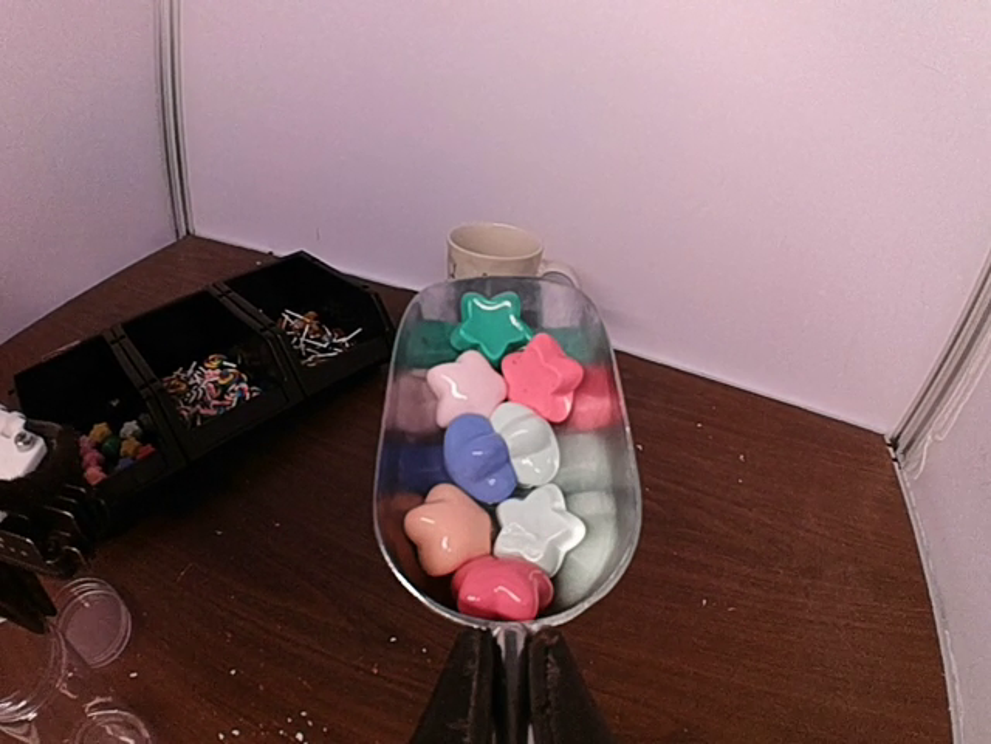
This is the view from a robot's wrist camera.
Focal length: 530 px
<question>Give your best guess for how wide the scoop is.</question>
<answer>~2.3 inches</answer>
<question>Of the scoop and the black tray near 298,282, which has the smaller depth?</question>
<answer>The scoop</answer>
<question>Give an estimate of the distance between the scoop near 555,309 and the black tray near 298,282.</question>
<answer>~19.5 inches</answer>
